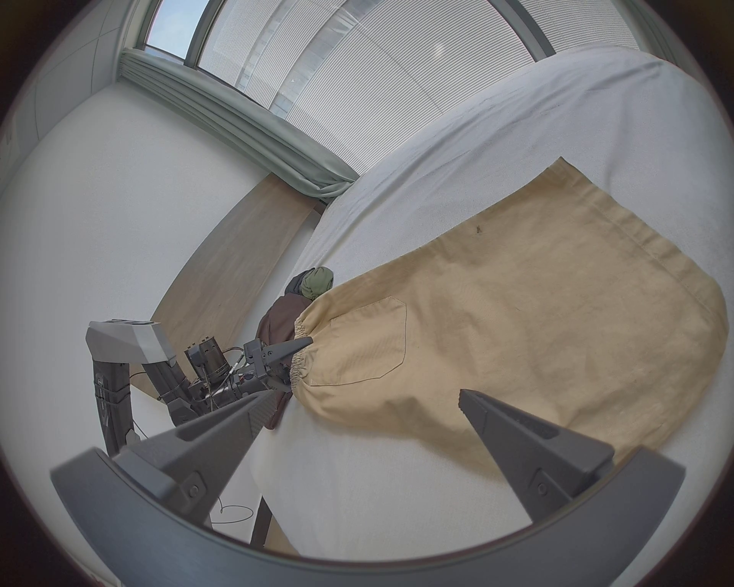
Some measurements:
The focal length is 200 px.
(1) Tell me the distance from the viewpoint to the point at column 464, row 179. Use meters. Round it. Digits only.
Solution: 0.31
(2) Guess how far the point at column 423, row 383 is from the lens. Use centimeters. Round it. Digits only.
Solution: 18
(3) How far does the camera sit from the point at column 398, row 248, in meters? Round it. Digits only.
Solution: 0.36
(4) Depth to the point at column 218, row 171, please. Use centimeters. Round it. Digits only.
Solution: 94
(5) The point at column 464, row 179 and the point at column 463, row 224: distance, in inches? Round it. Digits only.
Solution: 6
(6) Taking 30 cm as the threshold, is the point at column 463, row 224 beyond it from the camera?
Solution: no
